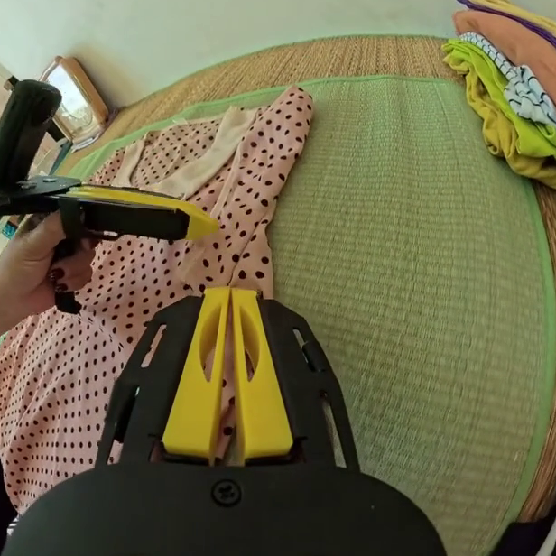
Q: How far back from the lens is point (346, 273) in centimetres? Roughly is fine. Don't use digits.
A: Eighteen centimetres
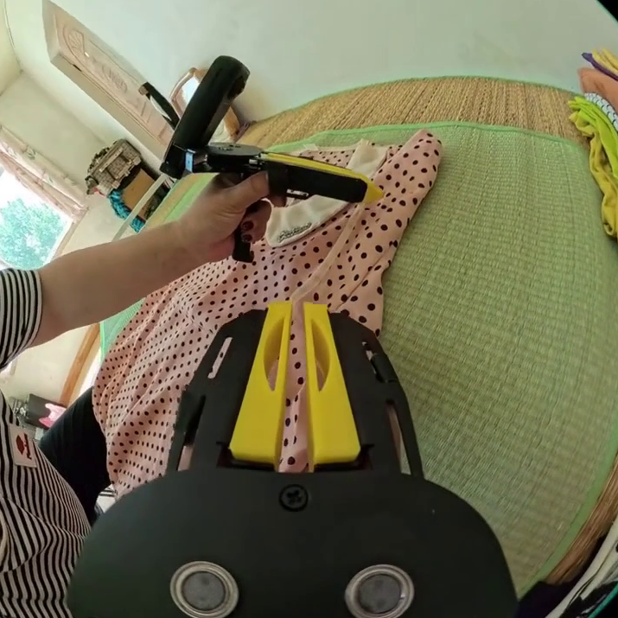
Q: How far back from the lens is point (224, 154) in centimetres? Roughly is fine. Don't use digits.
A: Eighteen centimetres
